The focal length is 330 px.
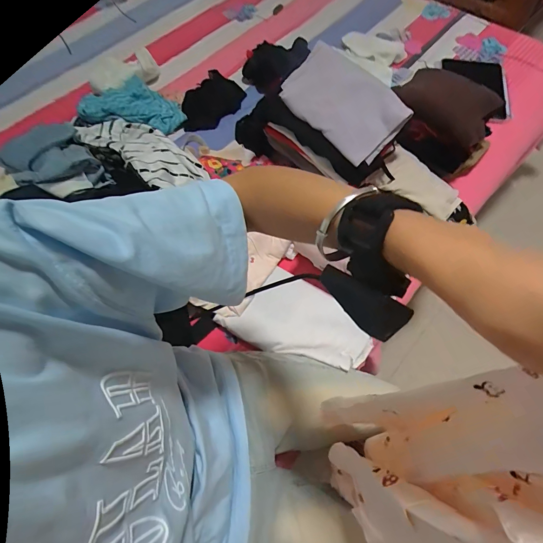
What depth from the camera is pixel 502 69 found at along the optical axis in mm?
1002

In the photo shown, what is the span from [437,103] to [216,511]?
89.0cm

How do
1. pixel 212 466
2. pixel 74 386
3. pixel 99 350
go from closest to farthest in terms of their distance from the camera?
pixel 74 386, pixel 99 350, pixel 212 466

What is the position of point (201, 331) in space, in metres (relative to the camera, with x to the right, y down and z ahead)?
(-0.148, 0.128, 0.706)

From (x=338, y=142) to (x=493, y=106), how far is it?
1.241 ft

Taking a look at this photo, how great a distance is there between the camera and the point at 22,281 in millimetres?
177

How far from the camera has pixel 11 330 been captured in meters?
0.172

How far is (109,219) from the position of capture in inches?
8.51

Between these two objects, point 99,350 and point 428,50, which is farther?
point 428,50

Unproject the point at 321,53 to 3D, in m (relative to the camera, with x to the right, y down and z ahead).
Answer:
(0.095, -0.411, 0.626)

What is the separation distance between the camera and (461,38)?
1.076 metres

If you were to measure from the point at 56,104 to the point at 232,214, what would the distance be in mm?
811

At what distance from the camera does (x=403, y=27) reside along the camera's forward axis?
1.092m

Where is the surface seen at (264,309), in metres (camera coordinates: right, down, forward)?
(-0.014, 0.081, 0.703)

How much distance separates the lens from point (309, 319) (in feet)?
2.273

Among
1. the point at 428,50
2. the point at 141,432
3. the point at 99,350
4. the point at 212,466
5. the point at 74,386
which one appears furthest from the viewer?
the point at 428,50

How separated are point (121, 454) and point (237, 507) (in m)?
0.312

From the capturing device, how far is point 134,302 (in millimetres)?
256

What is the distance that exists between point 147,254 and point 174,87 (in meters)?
0.822

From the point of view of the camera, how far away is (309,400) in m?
0.537

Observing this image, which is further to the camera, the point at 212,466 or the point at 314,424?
the point at 314,424

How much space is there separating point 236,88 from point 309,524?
0.979 metres

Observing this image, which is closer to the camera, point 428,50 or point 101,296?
point 101,296
